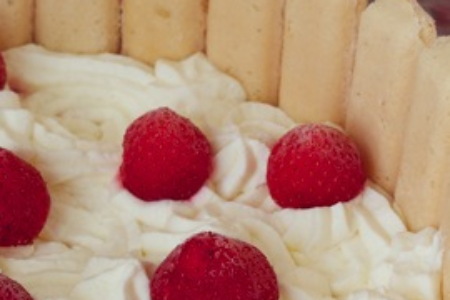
Q: How far is the strawberry seen at (215, 289) located from the spot at (307, 95) (millimeters)?
A: 116 millimeters
Q: Find the real distance, not the image one, between the spot at (32, 125) and the spot at (432, 77). (Unit: millimeters)
A: 122 millimeters
Q: Does the gap between the lens and the strawberry seen at (215, 289) exceed 500 millimeters?
A: yes
